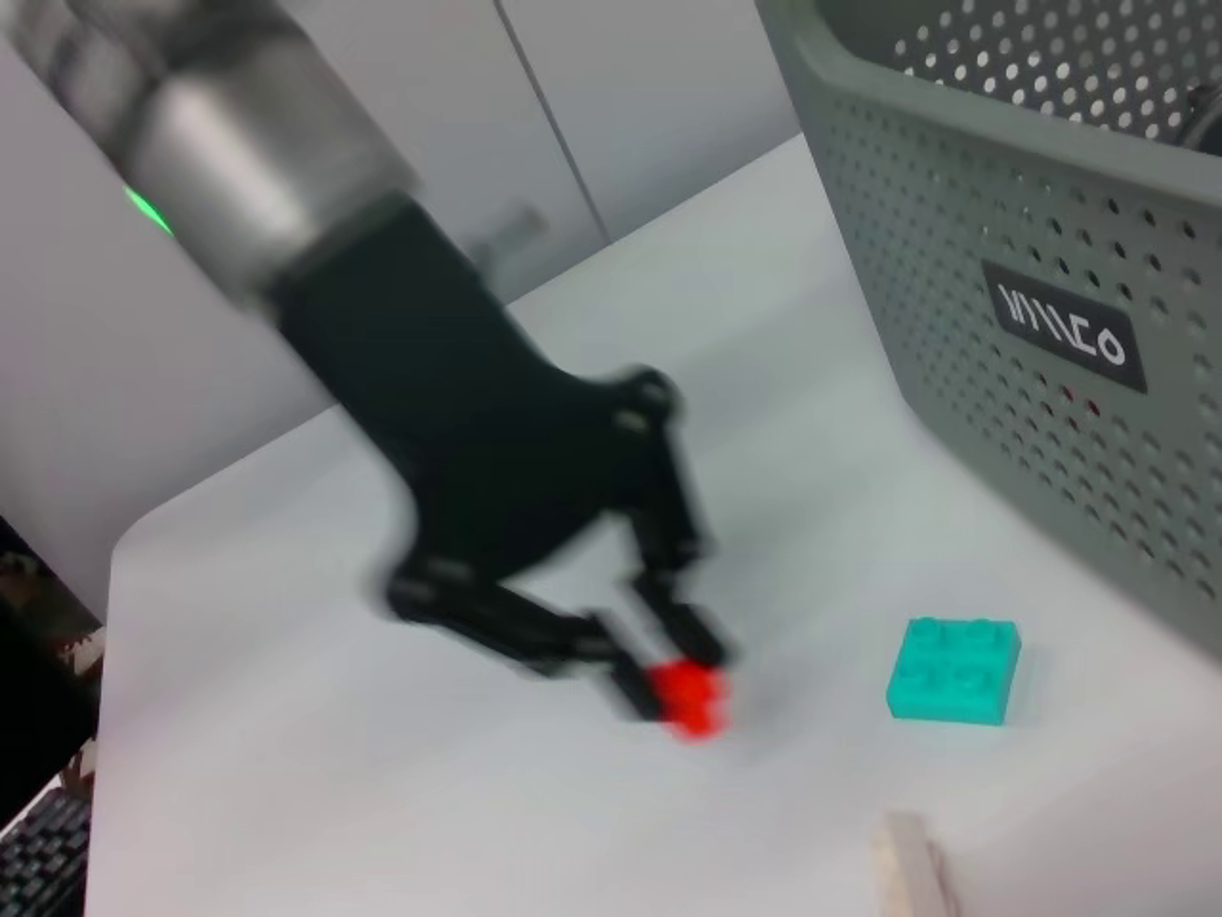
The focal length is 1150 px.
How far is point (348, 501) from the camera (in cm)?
58.9
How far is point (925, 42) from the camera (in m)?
0.419
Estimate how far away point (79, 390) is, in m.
0.651
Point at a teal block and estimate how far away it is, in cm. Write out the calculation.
Location: (951, 673)
Endpoints: (896, 665), (1012, 674)
Span in the image = sqrt((1012 - 896)^2 + (674 - 665)^2) = 116 px
True span ≈ 3.2 cm
Distance from the camera = focal length * true span / span in the image = 1150 * 3.2 / 116 = 31.7 cm
